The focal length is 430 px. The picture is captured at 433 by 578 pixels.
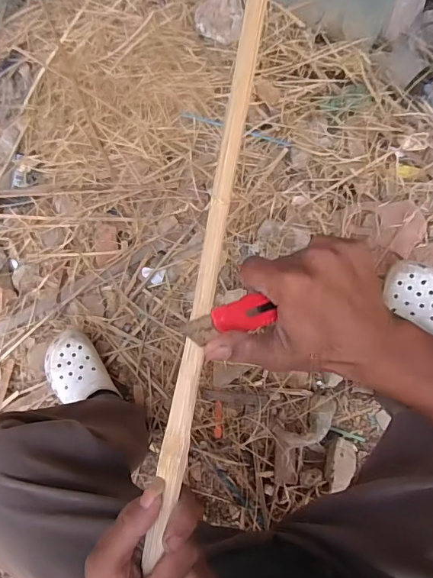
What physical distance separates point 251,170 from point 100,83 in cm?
38.2

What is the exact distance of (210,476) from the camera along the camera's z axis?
31.28 inches

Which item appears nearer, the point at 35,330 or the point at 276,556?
the point at 276,556

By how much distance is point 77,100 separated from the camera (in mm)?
967

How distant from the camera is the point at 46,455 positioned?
1.326ft

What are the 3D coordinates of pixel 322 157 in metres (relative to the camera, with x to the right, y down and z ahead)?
(0.205, -0.253, 0.922)

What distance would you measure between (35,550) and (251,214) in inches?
27.89

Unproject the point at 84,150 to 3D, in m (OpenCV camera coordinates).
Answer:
(-0.291, -0.288, 0.939)

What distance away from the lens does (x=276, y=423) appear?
2.638ft

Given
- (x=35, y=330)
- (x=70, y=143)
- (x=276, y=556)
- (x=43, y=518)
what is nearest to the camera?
(x=43, y=518)

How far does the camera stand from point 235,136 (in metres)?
0.286

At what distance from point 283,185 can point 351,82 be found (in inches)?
9.64

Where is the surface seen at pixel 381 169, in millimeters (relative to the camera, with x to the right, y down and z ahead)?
(311, -221, 895)

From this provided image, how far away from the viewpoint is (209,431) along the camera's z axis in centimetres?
80.6

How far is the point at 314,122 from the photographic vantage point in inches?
36.95

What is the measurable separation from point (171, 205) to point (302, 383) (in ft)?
1.491

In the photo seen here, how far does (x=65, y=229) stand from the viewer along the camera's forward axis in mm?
906

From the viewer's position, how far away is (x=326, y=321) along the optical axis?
286mm

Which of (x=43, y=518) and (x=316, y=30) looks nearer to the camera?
(x=43, y=518)

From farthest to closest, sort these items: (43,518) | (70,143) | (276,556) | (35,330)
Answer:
(70,143)
(35,330)
(276,556)
(43,518)

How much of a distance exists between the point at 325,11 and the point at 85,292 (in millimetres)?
735

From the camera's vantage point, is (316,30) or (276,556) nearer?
(276,556)

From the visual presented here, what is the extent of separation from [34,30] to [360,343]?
43.54 inches
